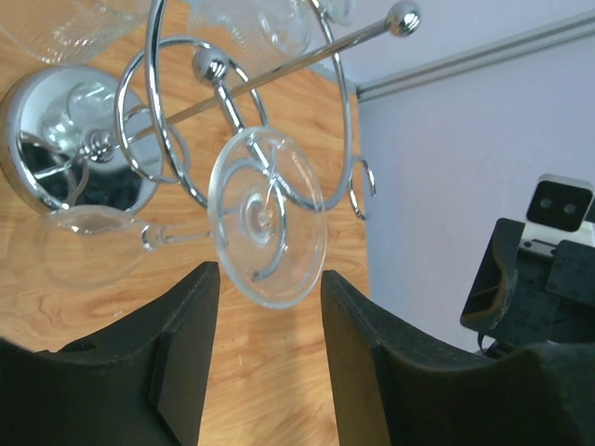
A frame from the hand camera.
Relative to the camera, pixel (523, 282) sits at a depth of 32.7 centimeters.
Relative to the camera, pixel (170, 71) sits at a depth of 44.2 centimeters.
Relative to the camera, pixel (167, 157) sits at a depth of 17.7 centimeters.
Relative to the camera, pixel (298, 23) sits at a depth of 28.4 centimeters.
Relative to the camera, pixel (174, 371) sits at a depth of 8.6 centimeters.
Relative to the camera, pixel (446, 322) sits at a depth of 77.3 centimeters.
The Euclidean distance from pixel (167, 157) to pixel (174, 371) measures 11.4 centimeters.
